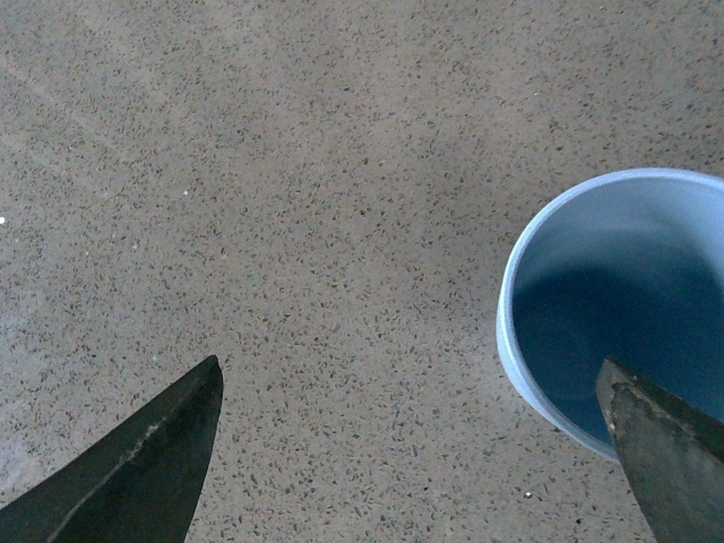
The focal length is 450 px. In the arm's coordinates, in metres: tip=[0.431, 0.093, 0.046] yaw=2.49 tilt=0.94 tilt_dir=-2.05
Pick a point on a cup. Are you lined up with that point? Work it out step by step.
Cup: pixel (612, 232)
Spot straight below the gripper: (434, 422)
Gap right in the image ~ 0.065 m
Gap up in the image ~ 0.052 m
Image right, in the arm's axes = (cos(yaw), sin(yaw)) = (cos(2.49), sin(2.49)) = (-0.795, 0.606)
Image up, in the arm's axes = (-sin(yaw), cos(yaw)) = (-0.606, -0.795)
Move = gap right * image right + gap up * image up = 0.065 * (-0.795, 0.606) + 0.052 * (-0.606, -0.795) = (-0.083, -0.002) m
Goal = tip + move = (0.431, 0.093) + (-0.083, -0.002) = (0.348, 0.091) m
Distance to move = sqrt((-0.083)**2 + (-0.002)**2) = 0.083 m
Lined up (within 0.02 m)? 0.083 >= 0.02, so no
